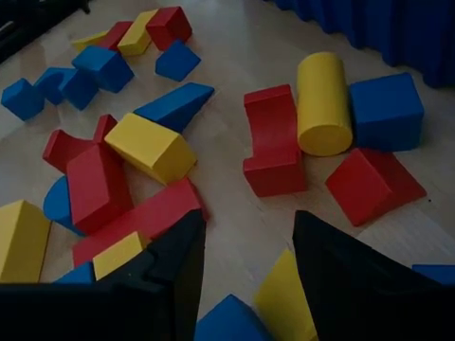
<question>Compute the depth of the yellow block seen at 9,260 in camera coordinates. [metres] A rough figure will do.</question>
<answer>The yellow block seen at 9,260 sits about 0.20 m away.</answer>
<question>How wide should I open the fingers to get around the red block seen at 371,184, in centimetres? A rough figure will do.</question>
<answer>Somewhere near 4 cm.</answer>
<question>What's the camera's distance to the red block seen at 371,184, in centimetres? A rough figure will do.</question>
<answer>15 cm.</answer>
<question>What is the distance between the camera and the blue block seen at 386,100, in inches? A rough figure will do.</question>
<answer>The depth is 6 in.</answer>
